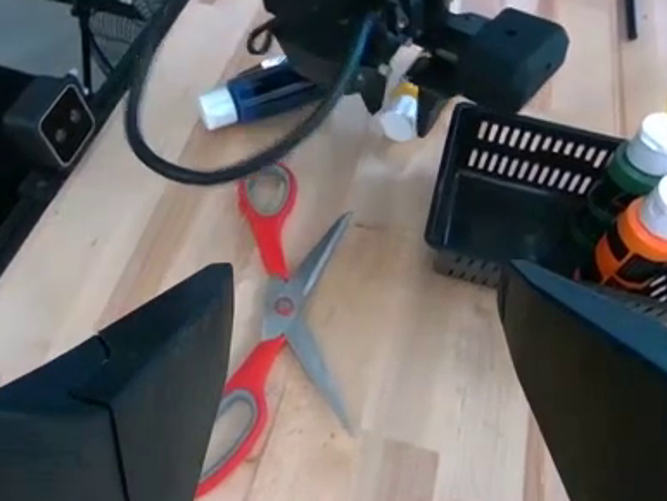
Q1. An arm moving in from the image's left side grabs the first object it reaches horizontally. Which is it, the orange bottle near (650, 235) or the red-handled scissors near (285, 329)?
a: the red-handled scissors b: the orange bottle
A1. a

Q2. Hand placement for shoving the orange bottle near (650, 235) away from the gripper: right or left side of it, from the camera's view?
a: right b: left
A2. b

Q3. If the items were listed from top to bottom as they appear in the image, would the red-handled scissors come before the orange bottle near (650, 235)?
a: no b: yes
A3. a

